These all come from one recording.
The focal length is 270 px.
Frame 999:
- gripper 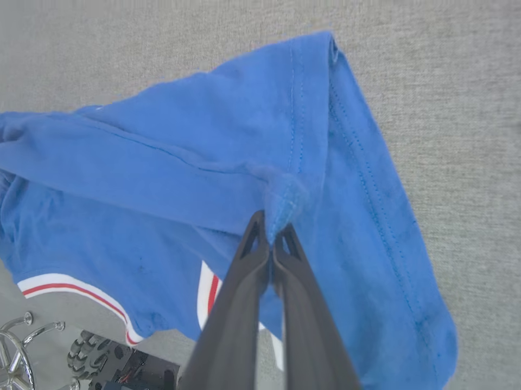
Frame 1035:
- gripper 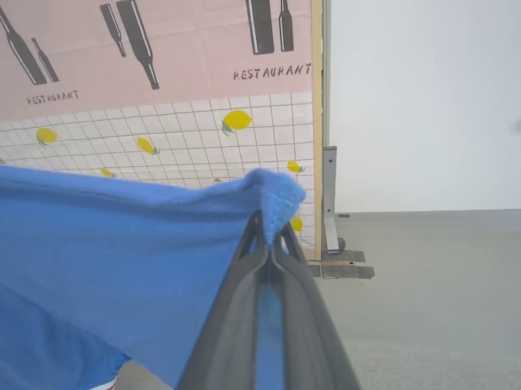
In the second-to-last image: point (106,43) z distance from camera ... 0.221m
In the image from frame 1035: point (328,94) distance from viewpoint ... 0.773m
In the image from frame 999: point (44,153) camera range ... 0.184m
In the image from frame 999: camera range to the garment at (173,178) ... 0.152m
